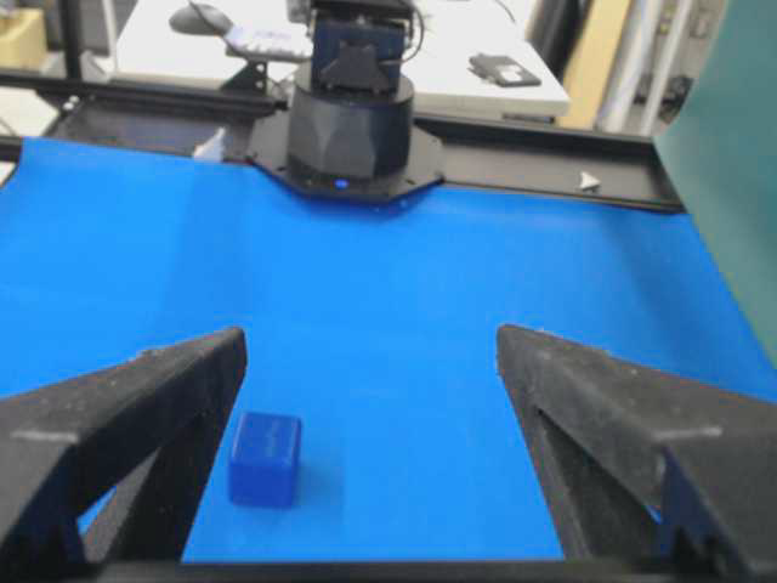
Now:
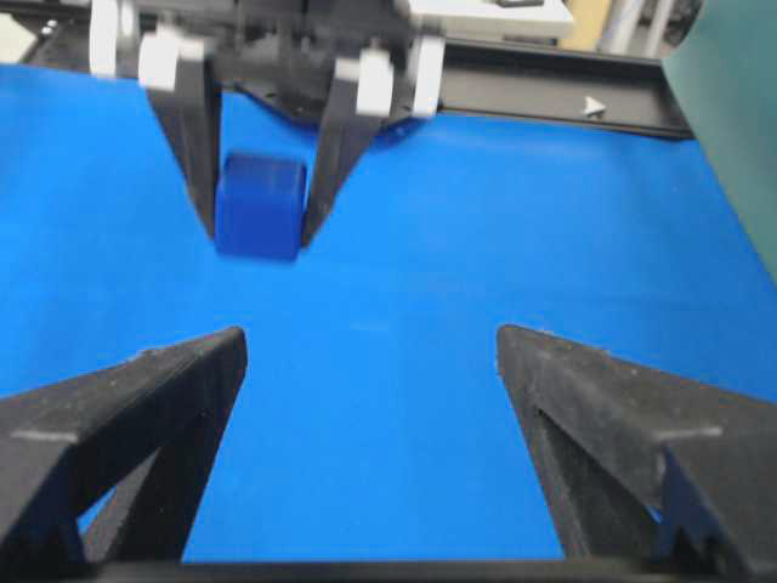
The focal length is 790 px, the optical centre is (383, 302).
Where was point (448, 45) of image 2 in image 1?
[449, 123]
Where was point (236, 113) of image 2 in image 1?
[246, 185]
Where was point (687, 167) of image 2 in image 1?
[679, 239]
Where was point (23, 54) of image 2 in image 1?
[45, 128]
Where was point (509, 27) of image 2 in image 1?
[508, 105]
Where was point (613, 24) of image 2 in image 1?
[609, 103]
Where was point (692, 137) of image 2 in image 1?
[684, 212]
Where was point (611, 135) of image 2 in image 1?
[605, 208]
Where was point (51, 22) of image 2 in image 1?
[73, 98]
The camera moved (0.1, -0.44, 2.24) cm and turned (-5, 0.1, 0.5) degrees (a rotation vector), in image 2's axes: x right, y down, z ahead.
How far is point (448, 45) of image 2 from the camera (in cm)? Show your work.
Same point in image 1: (449, 123)
Lens distortion: small
Corrected for the turn = (449, 123) rotated by (5, -0.1, -0.5) degrees = (447, 48)
Disparity in y = 48 - 45 = 3 px, too small to triangulate
Estimated depth ≈ 87.7 cm
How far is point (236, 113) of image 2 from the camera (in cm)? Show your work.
Same point in image 1: (246, 185)
Lens distortion: small
Corrected for the turn = (246, 185) rotated by (5, -0.1, -0.5) degrees = (241, 115)
Disparity in x = 241 - 236 = 5 px, too small to triangulate
Estimated depth ≈ 73.2 cm
